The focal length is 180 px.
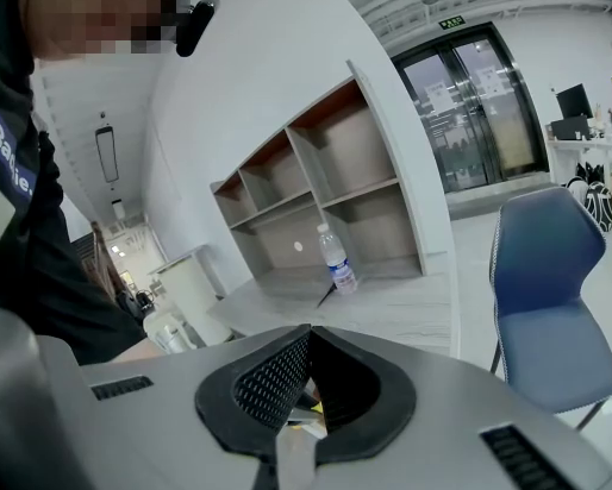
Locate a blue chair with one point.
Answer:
[548,301]

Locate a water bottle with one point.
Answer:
[339, 262]

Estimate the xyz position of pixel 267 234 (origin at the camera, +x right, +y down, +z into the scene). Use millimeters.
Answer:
(-209, -54, 959)

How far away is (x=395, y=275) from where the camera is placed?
509 millimetres

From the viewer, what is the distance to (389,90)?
1.236ft

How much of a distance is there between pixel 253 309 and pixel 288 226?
1.320 ft

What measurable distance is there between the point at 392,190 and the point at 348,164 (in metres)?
0.167

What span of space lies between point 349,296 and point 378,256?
8.48 inches

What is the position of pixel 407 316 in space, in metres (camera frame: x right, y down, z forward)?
(0.225, 0.163, 0.355)

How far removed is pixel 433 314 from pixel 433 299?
0.162ft

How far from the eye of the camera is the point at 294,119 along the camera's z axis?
1.479 ft

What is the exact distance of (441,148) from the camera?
2.091 meters

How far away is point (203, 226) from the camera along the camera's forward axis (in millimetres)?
1427

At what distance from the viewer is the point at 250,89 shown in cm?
61.1

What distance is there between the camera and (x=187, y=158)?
1149mm

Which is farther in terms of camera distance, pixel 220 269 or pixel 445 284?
pixel 220 269

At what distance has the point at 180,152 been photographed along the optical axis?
1.188m

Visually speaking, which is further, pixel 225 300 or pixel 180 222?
pixel 180 222

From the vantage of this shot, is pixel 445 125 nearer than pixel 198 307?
No
